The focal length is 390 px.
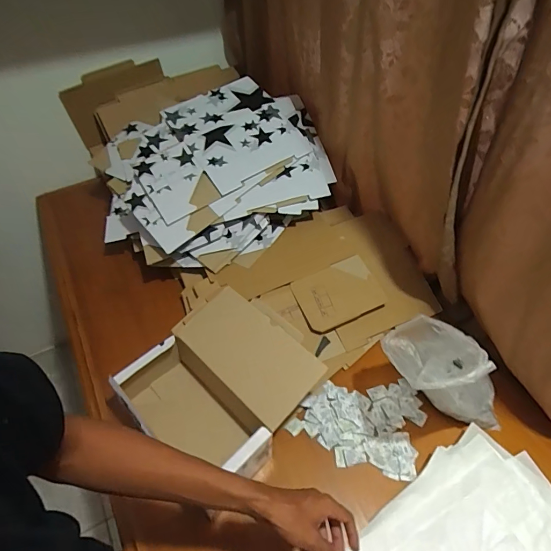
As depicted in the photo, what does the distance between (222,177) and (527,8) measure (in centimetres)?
63.6

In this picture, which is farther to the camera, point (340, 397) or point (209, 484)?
point (340, 397)

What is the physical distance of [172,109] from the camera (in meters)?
0.99

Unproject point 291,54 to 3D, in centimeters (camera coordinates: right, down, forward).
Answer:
(4.1, -57.2, 101.6)

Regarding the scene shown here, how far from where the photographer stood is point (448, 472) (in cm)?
66.5

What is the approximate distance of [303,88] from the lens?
3.526 ft

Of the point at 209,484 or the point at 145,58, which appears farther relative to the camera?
the point at 145,58

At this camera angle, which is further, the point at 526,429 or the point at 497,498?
the point at 526,429

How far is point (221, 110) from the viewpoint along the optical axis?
1.01 meters

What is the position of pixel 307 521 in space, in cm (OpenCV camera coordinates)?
(4.0, 30.0, 47.9)

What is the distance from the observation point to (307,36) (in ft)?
3.07

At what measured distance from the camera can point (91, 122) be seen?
3.671ft

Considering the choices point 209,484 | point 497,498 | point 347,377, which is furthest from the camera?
point 347,377

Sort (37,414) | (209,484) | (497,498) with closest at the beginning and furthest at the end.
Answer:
(37,414)
(209,484)
(497,498)

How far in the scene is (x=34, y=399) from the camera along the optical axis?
1.180 feet

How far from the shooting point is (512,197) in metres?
0.61

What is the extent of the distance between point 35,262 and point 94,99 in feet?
1.77

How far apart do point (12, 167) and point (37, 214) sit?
0.489 ft

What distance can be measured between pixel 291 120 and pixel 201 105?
0.23 metres

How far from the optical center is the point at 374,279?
912 millimetres

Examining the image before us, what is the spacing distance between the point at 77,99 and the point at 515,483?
1301 mm

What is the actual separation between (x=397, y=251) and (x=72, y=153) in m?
0.96

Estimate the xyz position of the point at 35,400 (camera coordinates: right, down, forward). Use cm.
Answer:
(-21.9, 11.4, 35.9)
